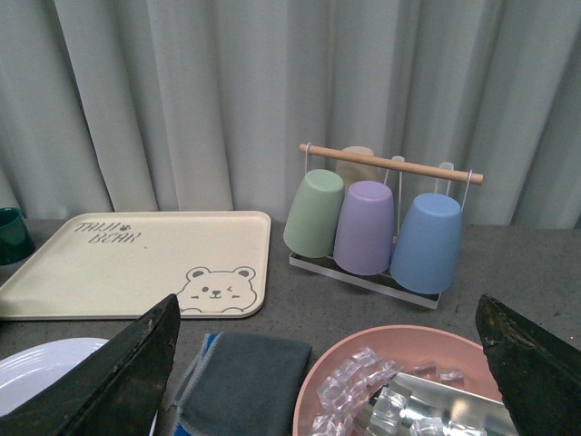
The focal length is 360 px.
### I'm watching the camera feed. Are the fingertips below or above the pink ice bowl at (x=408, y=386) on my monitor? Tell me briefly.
The fingertips appear above the pink ice bowl at (x=408, y=386) in the image.

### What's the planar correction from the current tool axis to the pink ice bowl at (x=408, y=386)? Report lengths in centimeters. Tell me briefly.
The gripper should go 8.8cm right and 19.4cm down.

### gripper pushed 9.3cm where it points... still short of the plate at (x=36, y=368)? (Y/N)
Y

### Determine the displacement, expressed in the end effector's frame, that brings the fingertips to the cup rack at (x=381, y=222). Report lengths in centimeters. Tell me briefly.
The gripper should go 9.9cm right, 14.7cm down and 29.9cm forward.

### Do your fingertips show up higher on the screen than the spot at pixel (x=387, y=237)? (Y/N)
N.

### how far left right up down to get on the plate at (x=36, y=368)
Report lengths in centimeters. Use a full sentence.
Relative to where the gripper currently aims, the plate at (x=36, y=368) lies 29.3cm left and 27.3cm down.

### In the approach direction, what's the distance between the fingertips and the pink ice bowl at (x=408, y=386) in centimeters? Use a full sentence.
The forward distance from the fingertips along the gripper's pointing direction to the pink ice bowl at (x=408, y=386) is 11.2cm.

